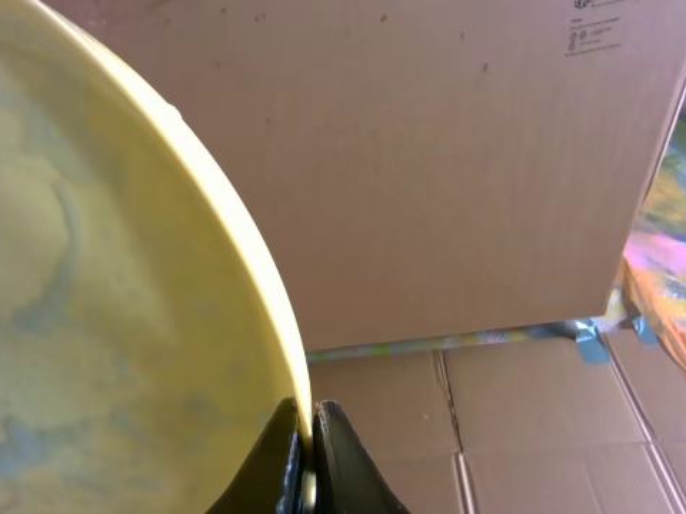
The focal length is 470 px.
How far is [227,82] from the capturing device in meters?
0.411

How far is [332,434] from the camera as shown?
0.076 metres

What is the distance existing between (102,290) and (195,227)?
1.50 inches

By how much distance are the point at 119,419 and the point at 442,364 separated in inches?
23.39

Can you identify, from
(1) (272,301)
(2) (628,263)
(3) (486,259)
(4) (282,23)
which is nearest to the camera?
(1) (272,301)

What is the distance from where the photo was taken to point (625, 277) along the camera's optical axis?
0.672 metres

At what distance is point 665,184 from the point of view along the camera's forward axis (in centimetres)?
72.3

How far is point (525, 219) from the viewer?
0.526m

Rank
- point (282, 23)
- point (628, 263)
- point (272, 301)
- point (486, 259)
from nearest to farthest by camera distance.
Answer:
point (272, 301) < point (282, 23) < point (486, 259) < point (628, 263)

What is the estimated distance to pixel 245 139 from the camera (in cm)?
45.1

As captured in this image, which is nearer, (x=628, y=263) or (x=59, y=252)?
(x=59, y=252)

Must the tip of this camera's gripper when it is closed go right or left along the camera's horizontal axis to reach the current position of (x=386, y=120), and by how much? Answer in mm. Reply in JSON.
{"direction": "right", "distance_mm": 48}

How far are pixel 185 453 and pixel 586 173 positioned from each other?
0.480 meters

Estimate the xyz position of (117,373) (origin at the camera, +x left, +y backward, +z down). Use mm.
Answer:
(63, -125, 33)

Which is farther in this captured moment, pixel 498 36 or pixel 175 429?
pixel 498 36

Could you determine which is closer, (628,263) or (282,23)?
(282,23)

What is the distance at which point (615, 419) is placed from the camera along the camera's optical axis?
0.593 metres

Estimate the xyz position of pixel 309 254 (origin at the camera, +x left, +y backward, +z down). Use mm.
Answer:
(41, -558, -3)

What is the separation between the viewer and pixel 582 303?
0.619 meters

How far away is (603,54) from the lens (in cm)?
40.7

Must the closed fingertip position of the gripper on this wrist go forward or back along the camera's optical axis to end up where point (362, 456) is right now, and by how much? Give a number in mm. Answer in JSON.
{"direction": "back", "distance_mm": 25}

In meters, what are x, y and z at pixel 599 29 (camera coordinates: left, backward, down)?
(-0.210, -0.394, -0.187)

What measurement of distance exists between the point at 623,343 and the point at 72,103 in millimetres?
703

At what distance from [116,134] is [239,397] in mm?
68

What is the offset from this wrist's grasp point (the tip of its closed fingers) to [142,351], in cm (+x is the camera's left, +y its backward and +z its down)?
(4.6, -2.5, -0.9)

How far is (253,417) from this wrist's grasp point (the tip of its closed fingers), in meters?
0.025

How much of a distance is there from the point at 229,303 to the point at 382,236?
44.2cm
